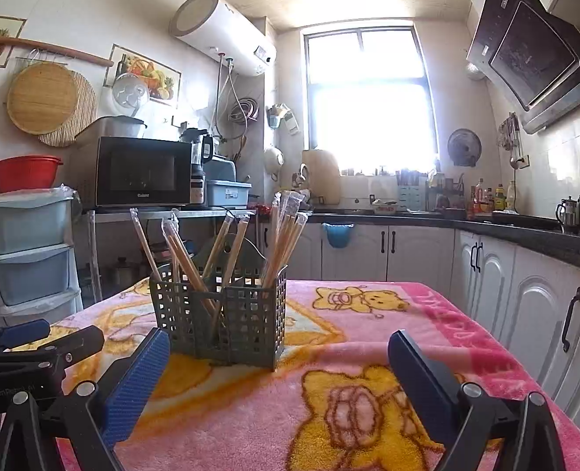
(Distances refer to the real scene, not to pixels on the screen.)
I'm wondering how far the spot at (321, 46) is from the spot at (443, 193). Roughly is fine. 188cm
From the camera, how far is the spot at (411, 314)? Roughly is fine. 47cm
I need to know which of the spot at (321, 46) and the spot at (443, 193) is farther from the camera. the spot at (321, 46)
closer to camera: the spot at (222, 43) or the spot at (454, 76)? the spot at (222, 43)
